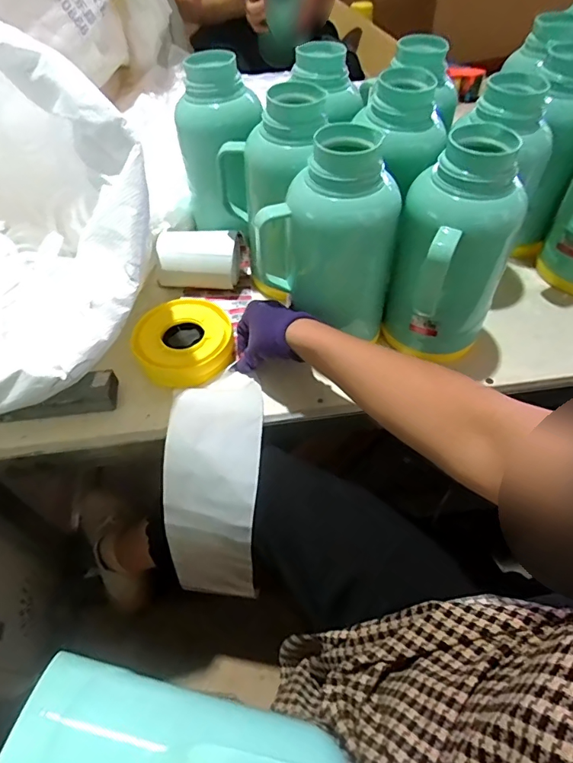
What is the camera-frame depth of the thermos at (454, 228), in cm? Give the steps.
Edge pixels: (496, 125), (409, 355)
Real size parallel to the image plane ≈ 28.6 cm
Size in pixels = √((496 - 409)² + (355 - 125)²) = 246 px
Focal length ≈ 460 px
Depth = focal length × real size / size in pixels = 460 × 28.6 / 246 = 53.5 cm
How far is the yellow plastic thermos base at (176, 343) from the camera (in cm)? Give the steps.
Edge pixels: (130, 343), (235, 343)
Real size parallel to the image plane ≈ 14.2 cm
Size in pixels = 235 - 130 = 105 px
Depth = focal length × real size / size in pixels = 460 × 14.2 / 105 = 62.2 cm
